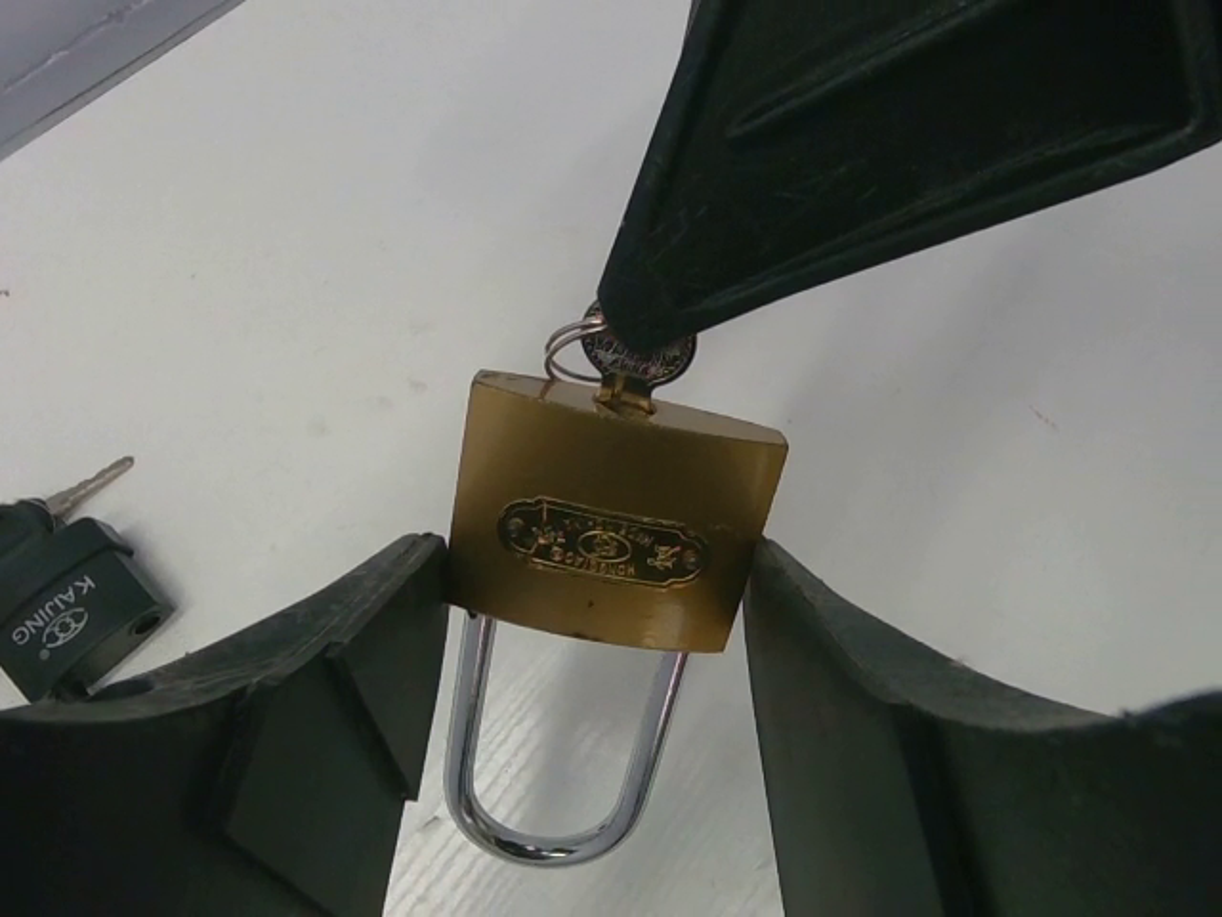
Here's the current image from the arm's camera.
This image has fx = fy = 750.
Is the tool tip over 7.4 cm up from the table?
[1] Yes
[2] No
1
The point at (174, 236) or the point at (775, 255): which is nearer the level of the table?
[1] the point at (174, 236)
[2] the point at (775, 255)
1
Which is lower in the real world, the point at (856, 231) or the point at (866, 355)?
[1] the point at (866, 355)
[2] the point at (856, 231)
1
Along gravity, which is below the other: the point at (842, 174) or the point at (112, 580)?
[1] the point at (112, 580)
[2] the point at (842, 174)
1
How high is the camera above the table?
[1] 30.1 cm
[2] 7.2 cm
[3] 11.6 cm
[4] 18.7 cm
1
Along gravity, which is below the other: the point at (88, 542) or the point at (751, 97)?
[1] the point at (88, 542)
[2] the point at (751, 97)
1
